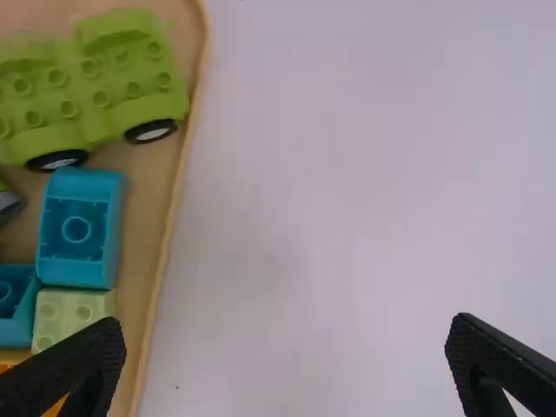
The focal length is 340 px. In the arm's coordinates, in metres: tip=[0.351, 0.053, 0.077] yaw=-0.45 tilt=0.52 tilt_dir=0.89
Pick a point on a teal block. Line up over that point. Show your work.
Teal block: at (76, 228)
Where the gripper would land: (263, 278)
Offset right in the image ~ -0.092 m
Offset up in the image ~ 0.031 m
Image right, in the arm's axes = (cos(yaw), sin(yaw)) = (cos(-0.45), sin(-0.45)) = (0.900, -0.435)
Image up, in the arm's axes = (-sin(yaw), cos(yaw)) = (0.435, 0.900)
Move = offset right * image right + offset up * image up = -0.092 * (0.900, -0.435) + 0.031 * (0.435, 0.900) = (-0.069, 0.068) m
Target = tip + move = (0.351, 0.053) + (-0.069, 0.068) = (0.282, 0.121) m
Length of the move = sqrt((-0.069)**2 + 0.068**2) = 0.097 m
Lined up to begin with (within 0.02 m)? 0.097 >= 0.02, so no
